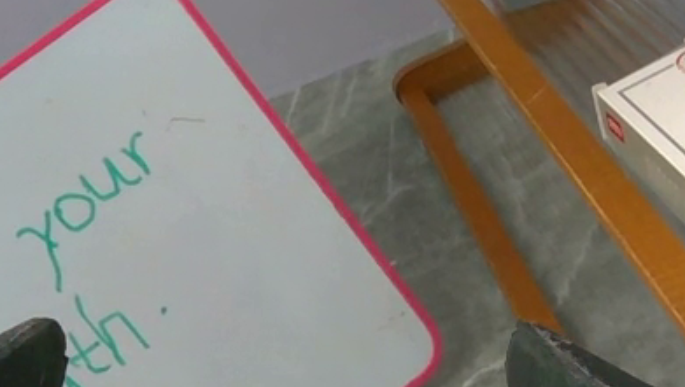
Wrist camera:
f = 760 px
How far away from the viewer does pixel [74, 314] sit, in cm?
42.6
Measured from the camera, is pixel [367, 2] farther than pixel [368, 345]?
Yep.
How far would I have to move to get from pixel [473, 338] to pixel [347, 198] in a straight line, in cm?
18.7
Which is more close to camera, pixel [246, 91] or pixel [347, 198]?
pixel [246, 91]
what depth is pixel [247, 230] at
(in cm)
44.7
